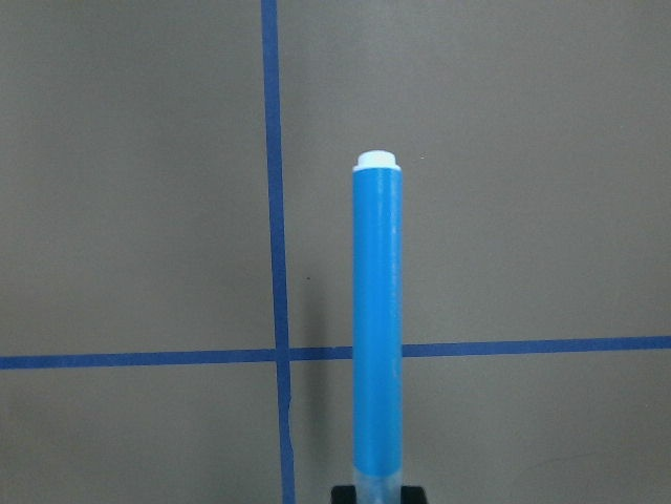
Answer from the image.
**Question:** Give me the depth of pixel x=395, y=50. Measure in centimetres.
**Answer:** 32cm

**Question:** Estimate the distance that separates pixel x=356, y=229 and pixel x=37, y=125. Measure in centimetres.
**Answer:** 29cm

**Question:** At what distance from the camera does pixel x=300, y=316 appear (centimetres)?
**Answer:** 35cm

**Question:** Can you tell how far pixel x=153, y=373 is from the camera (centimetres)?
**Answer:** 36cm

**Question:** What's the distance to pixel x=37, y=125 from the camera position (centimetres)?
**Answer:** 33cm

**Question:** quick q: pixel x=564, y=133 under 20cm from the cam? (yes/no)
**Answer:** no

